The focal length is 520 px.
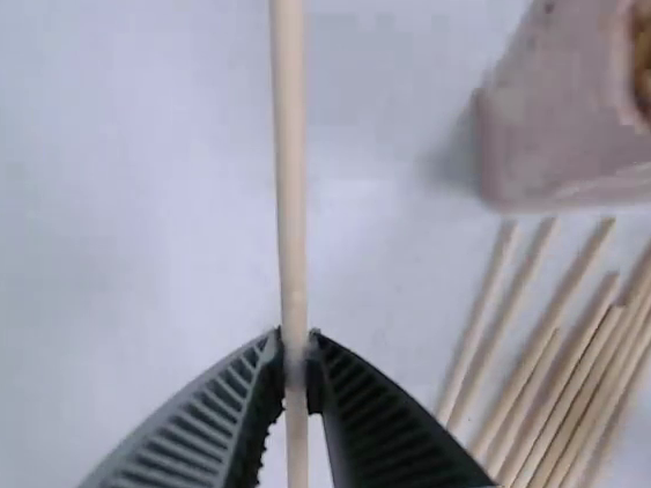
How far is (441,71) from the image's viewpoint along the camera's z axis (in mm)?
261

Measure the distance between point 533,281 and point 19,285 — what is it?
286 millimetres

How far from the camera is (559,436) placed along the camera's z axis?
260 millimetres

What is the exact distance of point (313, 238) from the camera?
0.908 feet

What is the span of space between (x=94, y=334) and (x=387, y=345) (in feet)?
0.549

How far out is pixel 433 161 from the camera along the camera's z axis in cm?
26.5

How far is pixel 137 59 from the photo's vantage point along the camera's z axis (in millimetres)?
286

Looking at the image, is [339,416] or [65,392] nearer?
[339,416]

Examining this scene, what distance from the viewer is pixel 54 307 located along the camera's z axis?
0.301m

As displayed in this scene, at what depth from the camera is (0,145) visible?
301 millimetres

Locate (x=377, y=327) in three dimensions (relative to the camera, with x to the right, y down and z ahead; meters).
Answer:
(0.027, 0.044, 0.274)

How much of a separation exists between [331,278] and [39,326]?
17.4cm

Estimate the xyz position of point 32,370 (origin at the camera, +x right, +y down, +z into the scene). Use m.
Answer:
(-0.172, 0.074, 0.304)

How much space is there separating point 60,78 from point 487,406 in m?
0.291

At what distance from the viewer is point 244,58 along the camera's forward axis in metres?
0.278

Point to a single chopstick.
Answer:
[287, 150]

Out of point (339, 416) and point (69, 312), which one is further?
point (69, 312)
